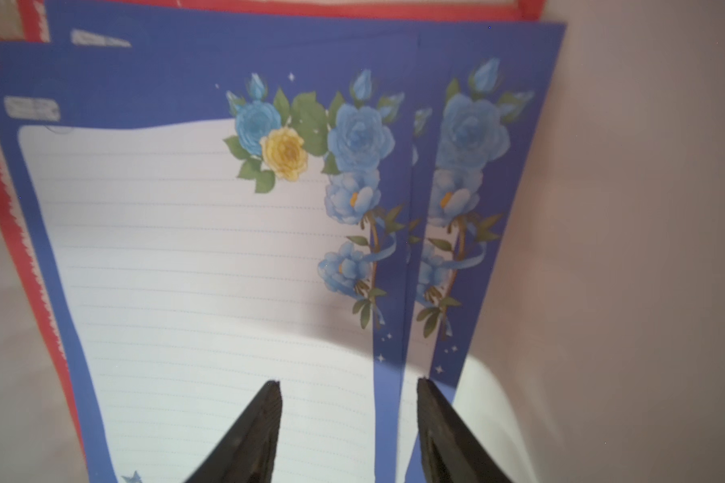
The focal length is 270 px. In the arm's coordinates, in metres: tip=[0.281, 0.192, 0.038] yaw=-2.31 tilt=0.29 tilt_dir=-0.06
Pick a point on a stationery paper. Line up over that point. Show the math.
Stationery paper: at (204, 294)
Spot straight below the gripper: (364, 347)
Offset right in the image ≈ -0.073 m
Offset up in the image ≈ 0.020 m
Image right, in the arm's axes = (cos(yaw), sin(yaw)) = (cos(-2.31), sin(-2.31)) = (-0.674, -0.739)
Image up, in the arm's axes = (-sin(yaw), cos(yaw)) = (0.739, -0.674)
Move = offset right × image right + offset up × image up = -0.073 × (-0.674, -0.739) + 0.020 × (0.739, -0.674) = (0.064, 0.040) m
New position = tip + move = (0.281, 0.192) + (0.064, 0.040) = (0.345, 0.232) m
Distance to move = √(0.064² + 0.040²) = 0.075 m
Lined up to begin with (within 0.02 m)? 0.075 ≥ 0.02, so no
